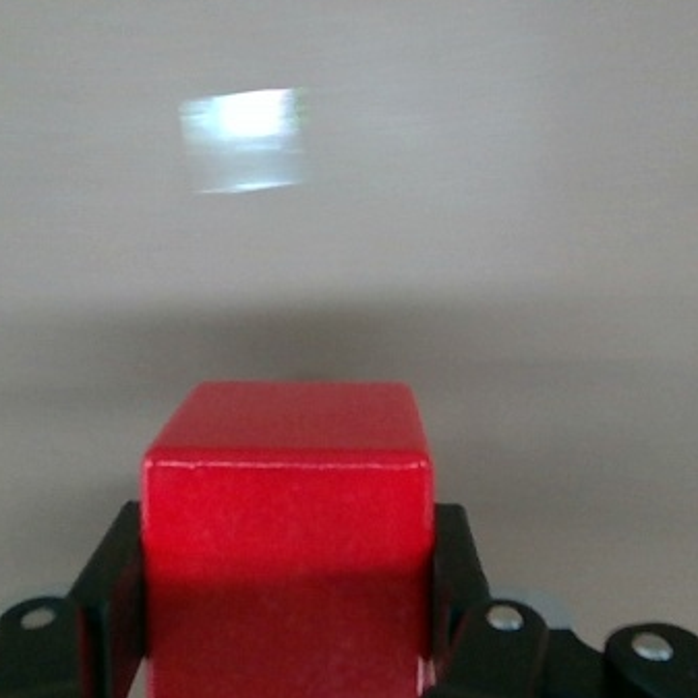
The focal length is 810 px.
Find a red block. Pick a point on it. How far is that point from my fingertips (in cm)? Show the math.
Where the fingertips would meet: at (291, 546), depth ≈ 16.4 cm
Red block: at (286, 491), depth ≈ 13.8 cm
Ahead = object depth - fingertip depth = 13.8 - 16.4 = -2.6 cm
Right of the fingertips ≈ 0.1 cm
Down from the fingertips ≈ -1.9 cm
Straight-line distance = √(ahead² + right² + down²) = √((-2.6)² + 0.1² + (-1.9)²) = 3.2 cm
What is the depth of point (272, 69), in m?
0.25
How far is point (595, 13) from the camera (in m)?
0.25
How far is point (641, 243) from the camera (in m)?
0.26
